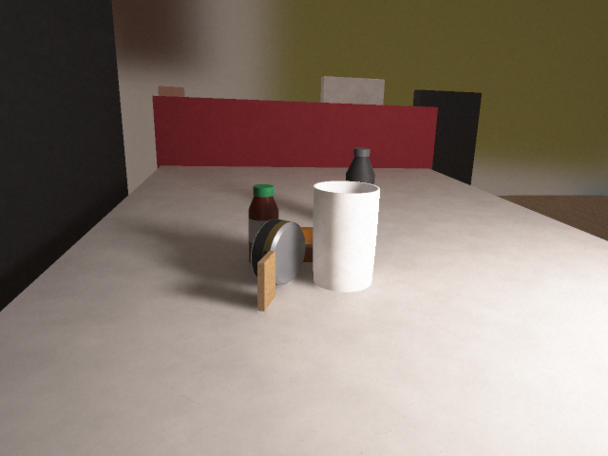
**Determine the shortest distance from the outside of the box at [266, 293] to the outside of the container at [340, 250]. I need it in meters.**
0.06

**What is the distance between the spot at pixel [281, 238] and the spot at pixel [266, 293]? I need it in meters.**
0.08

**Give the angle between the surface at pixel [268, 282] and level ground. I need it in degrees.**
90

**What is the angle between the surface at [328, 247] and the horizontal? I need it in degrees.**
88

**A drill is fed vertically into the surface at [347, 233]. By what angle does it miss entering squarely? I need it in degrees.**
89

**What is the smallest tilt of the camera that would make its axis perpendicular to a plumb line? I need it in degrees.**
16

